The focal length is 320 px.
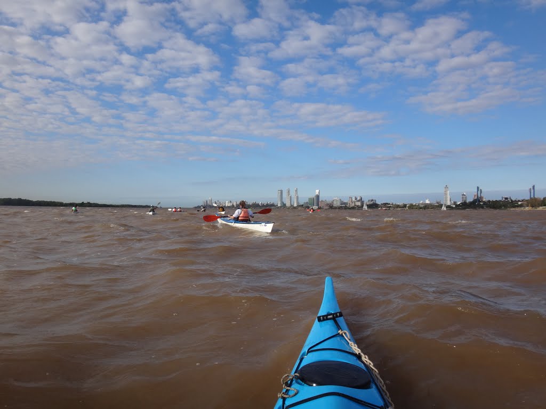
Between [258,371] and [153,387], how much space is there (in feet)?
3.02

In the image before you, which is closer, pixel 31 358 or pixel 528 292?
pixel 31 358

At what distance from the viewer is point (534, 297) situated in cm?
505

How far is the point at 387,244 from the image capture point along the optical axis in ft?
37.1

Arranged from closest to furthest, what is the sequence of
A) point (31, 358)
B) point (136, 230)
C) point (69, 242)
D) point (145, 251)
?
point (31, 358)
point (145, 251)
point (69, 242)
point (136, 230)

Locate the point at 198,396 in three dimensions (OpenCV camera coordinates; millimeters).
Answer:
(-615, 1578, 2643)

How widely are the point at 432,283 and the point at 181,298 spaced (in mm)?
4481

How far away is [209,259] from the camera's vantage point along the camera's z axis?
827cm

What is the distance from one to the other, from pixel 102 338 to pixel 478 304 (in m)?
4.95

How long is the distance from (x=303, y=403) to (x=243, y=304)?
108 inches

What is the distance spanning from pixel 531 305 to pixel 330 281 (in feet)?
10.0

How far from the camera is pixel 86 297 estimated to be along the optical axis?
5023mm

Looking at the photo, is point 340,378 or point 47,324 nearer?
point 340,378

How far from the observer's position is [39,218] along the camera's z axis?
27.4 metres

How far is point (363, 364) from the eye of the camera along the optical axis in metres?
2.60

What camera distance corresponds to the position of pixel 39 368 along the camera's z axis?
9.69 ft

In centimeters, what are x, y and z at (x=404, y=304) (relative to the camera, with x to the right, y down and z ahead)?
(187, 143, 457)

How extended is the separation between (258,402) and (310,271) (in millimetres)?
4694

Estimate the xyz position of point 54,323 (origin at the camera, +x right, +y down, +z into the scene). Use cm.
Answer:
(-272, 148, 401)

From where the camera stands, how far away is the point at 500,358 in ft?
10.3

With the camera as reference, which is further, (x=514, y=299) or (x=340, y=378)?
(x=514, y=299)

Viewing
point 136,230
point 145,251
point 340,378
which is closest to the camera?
point 340,378

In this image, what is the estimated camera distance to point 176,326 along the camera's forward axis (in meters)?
4.04
